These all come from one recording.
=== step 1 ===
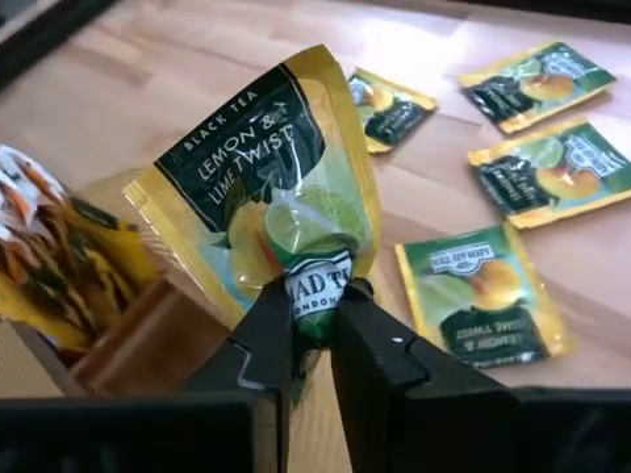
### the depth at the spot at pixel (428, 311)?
roughly 9.0 inches

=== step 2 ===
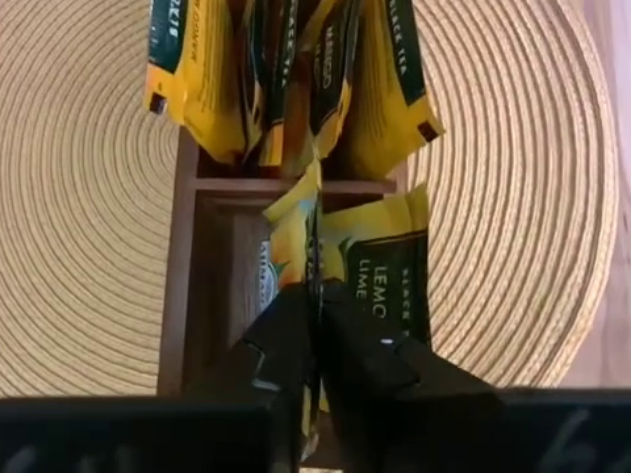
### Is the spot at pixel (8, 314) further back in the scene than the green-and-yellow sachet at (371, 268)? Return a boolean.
true

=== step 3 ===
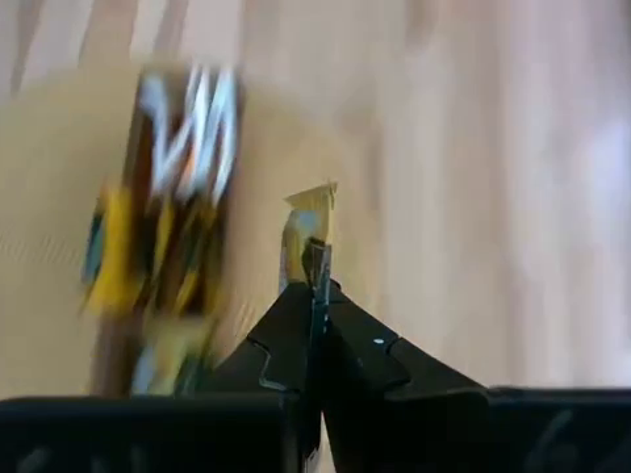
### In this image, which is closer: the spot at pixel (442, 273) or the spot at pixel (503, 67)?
the spot at pixel (442, 273)

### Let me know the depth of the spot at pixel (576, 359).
roughly 12.5 inches

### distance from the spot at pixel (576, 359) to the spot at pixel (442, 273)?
roughly 4.3 inches

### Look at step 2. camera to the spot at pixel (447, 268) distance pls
roughly 7.3 inches

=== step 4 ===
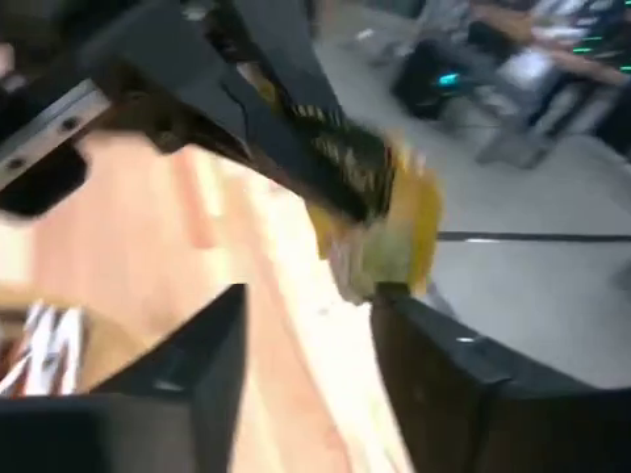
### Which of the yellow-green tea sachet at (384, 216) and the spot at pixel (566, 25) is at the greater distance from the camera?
the spot at pixel (566, 25)

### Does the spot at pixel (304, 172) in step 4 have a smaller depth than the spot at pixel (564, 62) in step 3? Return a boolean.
true

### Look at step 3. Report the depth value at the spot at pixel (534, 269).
roughly 13.1 inches

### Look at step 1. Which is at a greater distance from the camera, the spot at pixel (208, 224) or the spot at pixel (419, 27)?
the spot at pixel (419, 27)

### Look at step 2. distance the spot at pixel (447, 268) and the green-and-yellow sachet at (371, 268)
roughly 3.0 inches

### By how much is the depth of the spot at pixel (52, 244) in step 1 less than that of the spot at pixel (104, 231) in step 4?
7.6 inches

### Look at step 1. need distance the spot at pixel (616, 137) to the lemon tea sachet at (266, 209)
roughly 9.9 inches

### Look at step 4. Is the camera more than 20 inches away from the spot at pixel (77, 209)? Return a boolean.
false

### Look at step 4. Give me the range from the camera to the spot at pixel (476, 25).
roughly 136.4 inches

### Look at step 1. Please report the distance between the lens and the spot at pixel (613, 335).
roughly 8.1 inches

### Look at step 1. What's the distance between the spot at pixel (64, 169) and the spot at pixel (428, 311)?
roughly 13.3 inches

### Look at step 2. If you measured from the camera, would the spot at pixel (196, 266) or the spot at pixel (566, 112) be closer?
the spot at pixel (196, 266)

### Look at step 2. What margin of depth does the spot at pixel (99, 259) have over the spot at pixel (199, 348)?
roughly 1.9 inches

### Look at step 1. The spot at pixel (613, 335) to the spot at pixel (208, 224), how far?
roughly 7.7 inches

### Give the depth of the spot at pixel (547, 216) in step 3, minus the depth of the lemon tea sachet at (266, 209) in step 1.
9.4 inches

